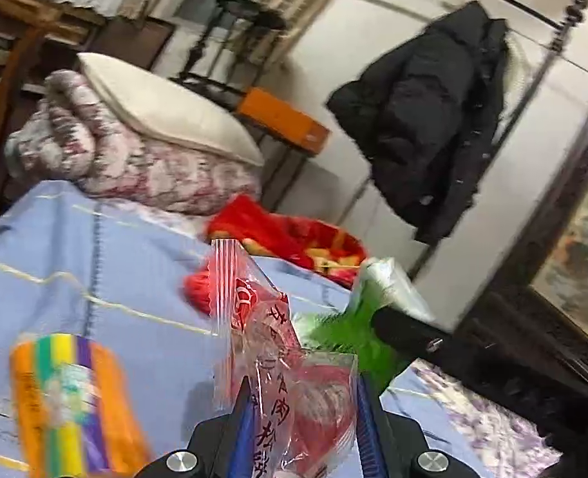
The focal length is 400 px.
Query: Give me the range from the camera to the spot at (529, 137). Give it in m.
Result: Approximately 1.362 meters.
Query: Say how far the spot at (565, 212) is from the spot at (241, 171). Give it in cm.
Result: ~117.2 centimeters
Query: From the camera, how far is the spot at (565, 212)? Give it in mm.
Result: It's about 1167 millimeters away.
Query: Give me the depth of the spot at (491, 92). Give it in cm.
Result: It's 101.3 centimeters away.
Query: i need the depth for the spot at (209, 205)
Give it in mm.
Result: Close to 1238 millimeters.
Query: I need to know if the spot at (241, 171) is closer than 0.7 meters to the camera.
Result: no
